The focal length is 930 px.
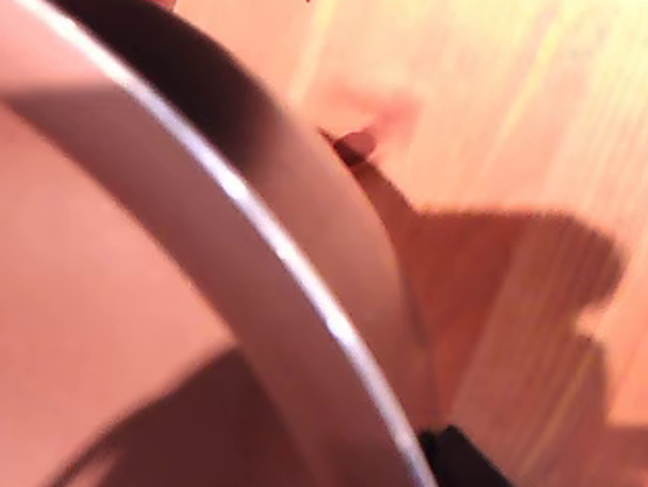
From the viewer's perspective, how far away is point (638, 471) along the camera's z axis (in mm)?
289

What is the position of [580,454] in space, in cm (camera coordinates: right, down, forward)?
(8.1, 6.7, 29.1)

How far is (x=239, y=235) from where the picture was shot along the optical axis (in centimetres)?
7.8

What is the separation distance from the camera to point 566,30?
0.27 m

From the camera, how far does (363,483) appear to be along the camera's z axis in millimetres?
83

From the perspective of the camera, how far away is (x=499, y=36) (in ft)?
0.89

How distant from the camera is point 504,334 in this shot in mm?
289

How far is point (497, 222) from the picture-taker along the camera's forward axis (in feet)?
0.93

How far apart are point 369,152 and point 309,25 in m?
0.04

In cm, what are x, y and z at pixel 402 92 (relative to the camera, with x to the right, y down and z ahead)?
(2.4, -4.6, 28.2)

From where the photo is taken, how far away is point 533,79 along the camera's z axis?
273 millimetres

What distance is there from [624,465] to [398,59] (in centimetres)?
14.4

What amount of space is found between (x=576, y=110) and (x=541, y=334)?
0.228 ft

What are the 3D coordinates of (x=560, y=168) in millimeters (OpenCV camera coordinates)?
(70, -22, 276)

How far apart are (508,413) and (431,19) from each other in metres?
0.12

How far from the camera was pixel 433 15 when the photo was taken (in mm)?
275

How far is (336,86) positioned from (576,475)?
144 millimetres
